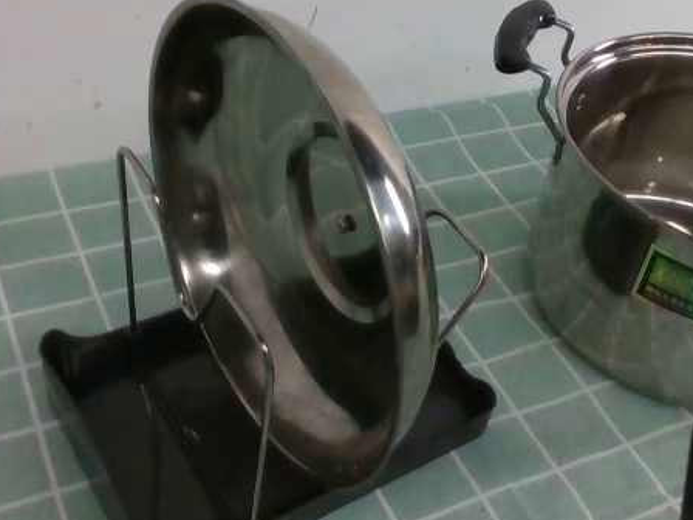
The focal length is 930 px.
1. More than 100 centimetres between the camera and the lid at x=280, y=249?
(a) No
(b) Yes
a
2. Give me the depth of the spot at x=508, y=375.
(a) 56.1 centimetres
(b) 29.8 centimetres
a
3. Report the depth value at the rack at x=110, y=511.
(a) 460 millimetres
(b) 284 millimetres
a
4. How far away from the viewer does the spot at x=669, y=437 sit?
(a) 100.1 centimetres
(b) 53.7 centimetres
b
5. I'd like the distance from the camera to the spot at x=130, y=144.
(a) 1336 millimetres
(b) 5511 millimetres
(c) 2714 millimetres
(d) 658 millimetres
d
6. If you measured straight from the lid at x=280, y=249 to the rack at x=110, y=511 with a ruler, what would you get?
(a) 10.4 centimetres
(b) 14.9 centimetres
b
